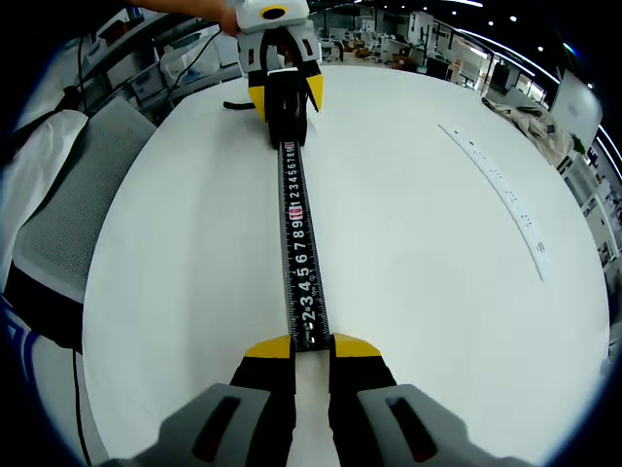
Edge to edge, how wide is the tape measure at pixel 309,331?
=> 2.3 cm.
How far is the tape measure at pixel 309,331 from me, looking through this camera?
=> 11.5 cm.
